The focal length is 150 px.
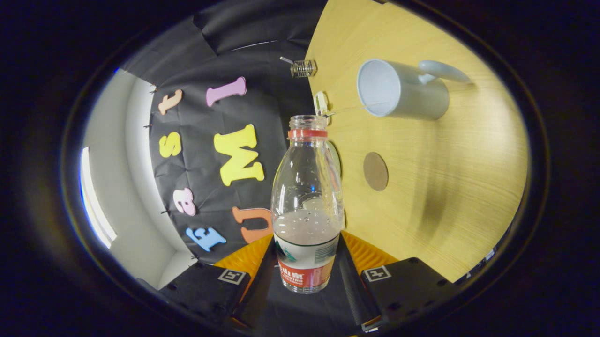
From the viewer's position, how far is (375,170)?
0.305m

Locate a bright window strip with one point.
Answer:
[93,202]

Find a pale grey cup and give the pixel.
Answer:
(398, 91)

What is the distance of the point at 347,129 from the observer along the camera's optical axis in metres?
0.389

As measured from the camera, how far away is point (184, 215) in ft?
2.537

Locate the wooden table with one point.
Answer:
[450,186]

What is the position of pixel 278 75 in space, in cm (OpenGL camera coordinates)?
(-14.9, 62.2, -68.3)

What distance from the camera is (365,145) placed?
0.327 m

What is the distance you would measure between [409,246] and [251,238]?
0.957 meters

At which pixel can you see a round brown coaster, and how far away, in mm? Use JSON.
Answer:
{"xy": [376, 171], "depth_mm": 303}

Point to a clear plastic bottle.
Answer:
(307,206)

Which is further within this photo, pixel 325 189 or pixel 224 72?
pixel 224 72

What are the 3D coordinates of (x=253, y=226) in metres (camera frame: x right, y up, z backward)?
(-0.324, -0.417, -0.867)

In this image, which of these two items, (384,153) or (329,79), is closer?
(384,153)

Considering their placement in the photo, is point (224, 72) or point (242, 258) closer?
point (242, 258)

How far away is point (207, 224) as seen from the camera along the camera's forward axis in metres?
0.814

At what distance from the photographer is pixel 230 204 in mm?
815

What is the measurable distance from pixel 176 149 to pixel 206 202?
443mm

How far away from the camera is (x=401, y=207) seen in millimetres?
231

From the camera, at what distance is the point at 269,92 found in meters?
0.705

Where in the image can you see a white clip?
(320,104)

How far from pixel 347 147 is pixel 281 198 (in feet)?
1.178
